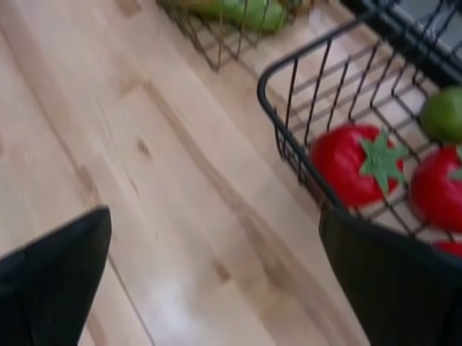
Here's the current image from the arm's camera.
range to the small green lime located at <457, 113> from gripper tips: 260 millimeters
